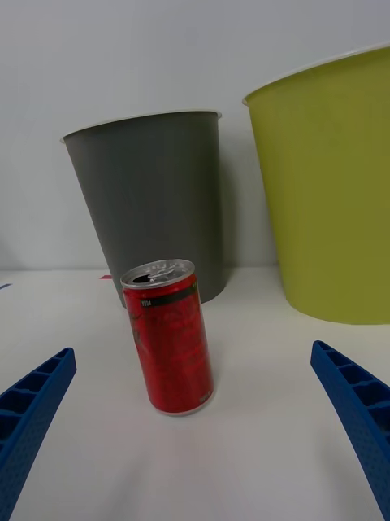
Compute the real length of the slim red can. 4.4 inches.
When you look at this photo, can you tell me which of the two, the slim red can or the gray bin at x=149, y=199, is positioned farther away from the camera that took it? The gray bin.
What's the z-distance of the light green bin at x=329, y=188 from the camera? 10.6 inches.
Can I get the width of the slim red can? 2.0 inches.
